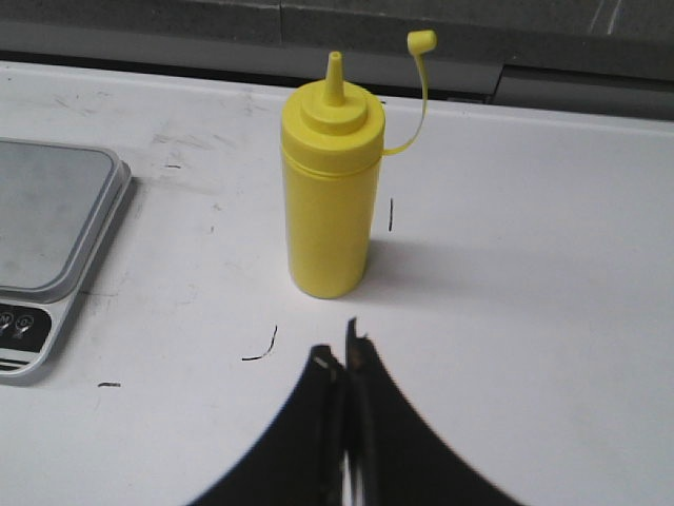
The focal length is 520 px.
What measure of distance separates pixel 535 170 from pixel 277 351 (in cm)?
30.1

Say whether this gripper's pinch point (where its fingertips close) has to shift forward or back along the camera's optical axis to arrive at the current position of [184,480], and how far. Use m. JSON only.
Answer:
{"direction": "forward", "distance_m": 0.210}

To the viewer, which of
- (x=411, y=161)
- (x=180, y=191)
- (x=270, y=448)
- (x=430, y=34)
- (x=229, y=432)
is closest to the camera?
(x=270, y=448)

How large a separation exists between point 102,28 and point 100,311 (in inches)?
11.53

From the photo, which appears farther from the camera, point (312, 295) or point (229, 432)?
point (312, 295)

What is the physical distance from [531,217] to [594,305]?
93 millimetres

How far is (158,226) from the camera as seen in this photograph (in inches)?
17.42

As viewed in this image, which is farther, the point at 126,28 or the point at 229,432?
the point at 126,28

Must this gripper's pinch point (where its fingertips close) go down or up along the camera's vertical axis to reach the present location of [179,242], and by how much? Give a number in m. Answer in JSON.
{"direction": "up", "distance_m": 0.030}

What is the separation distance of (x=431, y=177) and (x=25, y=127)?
0.392m

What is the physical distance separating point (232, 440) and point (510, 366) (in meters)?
0.202

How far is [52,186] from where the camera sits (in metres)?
0.416

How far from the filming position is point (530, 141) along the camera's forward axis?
52.0cm

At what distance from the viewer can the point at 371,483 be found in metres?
0.065

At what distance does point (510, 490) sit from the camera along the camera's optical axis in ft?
1.082

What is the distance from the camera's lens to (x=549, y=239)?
0.449 m

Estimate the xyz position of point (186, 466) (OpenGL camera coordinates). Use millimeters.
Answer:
(-93, -143, -331)

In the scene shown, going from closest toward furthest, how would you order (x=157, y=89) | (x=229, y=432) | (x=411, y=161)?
(x=229, y=432) < (x=411, y=161) < (x=157, y=89)

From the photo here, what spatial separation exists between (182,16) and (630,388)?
0.490 metres

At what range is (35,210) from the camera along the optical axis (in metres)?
0.403

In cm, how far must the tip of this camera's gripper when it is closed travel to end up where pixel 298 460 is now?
4.7

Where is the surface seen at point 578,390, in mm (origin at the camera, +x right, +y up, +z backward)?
(173, -106, -369)

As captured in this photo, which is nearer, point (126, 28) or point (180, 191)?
point (180, 191)

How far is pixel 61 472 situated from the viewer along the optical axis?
32.6cm

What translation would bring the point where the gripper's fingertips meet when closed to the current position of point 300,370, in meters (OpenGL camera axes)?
(-0.027, -0.061, -0.256)

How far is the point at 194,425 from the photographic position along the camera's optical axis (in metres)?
0.346

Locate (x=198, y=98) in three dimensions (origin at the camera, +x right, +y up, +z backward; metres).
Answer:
(-0.140, 0.147, -0.538)
